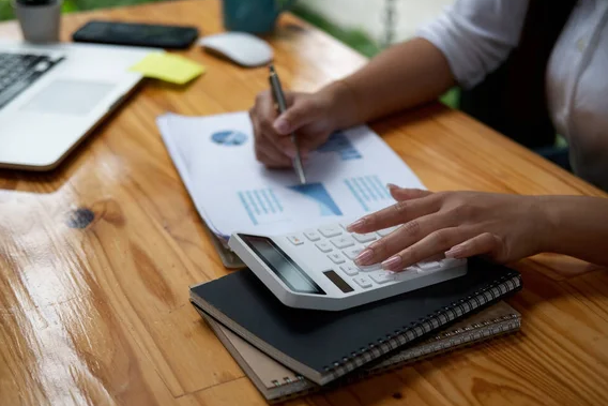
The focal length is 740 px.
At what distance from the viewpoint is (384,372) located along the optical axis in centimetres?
60

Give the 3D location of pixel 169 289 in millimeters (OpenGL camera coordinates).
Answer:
(-126, -81, -693)

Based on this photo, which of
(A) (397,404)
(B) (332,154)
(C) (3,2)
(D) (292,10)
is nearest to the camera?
(A) (397,404)

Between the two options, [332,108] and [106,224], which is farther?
[332,108]

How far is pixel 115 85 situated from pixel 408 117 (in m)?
0.43

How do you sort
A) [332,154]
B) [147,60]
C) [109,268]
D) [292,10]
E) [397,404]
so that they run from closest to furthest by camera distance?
[397,404]
[109,268]
[332,154]
[147,60]
[292,10]

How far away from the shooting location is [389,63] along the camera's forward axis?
107 centimetres

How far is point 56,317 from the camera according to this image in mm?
651

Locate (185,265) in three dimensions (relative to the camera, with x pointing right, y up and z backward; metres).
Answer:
(-0.12, -0.06, -0.73)

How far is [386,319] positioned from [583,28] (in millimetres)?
591

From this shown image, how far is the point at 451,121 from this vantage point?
1.04 metres

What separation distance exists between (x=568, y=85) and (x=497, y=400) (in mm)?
568

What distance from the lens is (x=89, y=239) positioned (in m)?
0.77

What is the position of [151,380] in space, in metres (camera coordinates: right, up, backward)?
(-0.12, -0.14, -0.58)

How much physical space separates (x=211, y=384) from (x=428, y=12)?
8.75ft

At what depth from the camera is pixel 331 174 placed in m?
0.90

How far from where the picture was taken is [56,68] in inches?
44.4

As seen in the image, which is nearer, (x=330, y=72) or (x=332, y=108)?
(x=332, y=108)

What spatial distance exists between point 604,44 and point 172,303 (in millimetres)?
655

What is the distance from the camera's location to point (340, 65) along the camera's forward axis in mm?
1221

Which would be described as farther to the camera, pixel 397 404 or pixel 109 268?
pixel 109 268

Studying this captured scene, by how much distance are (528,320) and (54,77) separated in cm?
78

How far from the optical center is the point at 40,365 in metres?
0.60
